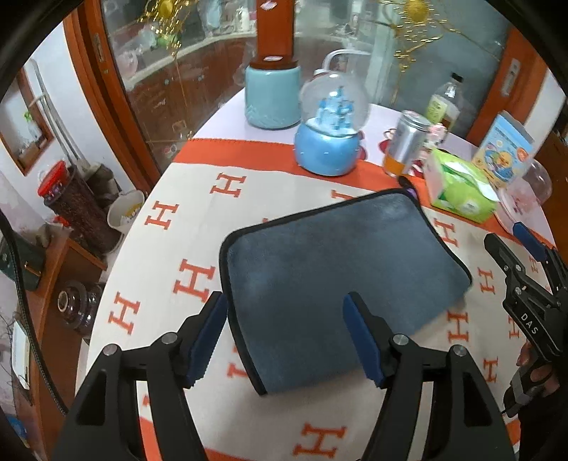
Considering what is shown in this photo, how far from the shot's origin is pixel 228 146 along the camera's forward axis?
354 mm

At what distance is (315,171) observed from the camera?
0.308 m

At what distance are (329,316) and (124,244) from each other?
0.291 metres

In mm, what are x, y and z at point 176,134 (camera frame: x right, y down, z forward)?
(-474, -472, 805)

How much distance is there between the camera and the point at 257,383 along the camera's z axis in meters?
0.164

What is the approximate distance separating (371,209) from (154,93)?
0.891 meters

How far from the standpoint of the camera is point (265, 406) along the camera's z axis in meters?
0.173

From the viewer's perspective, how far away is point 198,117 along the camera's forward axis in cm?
72.5

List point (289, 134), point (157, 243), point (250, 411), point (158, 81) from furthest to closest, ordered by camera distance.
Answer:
point (158, 81) > point (289, 134) > point (157, 243) > point (250, 411)

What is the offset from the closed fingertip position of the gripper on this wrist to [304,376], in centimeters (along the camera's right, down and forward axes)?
(2.0, 9.0, 4.2)

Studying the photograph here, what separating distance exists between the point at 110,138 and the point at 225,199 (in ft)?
3.117

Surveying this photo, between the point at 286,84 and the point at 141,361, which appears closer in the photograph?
the point at 141,361

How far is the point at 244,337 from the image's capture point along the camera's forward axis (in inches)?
7.51

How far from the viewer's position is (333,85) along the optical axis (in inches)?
8.73

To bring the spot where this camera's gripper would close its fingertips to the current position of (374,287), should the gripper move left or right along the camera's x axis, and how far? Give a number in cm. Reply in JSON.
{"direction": "right", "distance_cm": 10.1}

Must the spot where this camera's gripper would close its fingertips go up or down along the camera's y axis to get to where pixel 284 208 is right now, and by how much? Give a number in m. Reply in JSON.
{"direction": "up", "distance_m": 0.077}

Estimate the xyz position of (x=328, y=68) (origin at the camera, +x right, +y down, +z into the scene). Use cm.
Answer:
(7.3, -27.8, 26.6)

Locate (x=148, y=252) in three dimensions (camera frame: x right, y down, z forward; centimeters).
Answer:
(-18.1, 1.6, 25.3)

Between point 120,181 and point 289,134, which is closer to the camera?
point 289,134

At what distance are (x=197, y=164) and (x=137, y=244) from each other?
165mm

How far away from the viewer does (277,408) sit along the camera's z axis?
17.2 cm

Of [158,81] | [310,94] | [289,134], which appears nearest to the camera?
[310,94]

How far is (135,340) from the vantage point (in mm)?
196

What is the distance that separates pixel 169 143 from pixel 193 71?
408mm

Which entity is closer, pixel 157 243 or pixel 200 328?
pixel 200 328

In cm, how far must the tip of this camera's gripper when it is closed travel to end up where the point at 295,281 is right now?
9.8

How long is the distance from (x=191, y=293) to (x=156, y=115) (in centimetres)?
87.8
